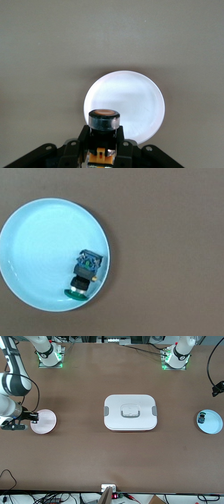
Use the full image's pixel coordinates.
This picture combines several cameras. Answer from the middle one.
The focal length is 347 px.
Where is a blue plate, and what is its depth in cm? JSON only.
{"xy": [36, 248], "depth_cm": 57.4}
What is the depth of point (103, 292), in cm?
58.1
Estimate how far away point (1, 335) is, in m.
0.60
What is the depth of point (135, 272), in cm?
57.3
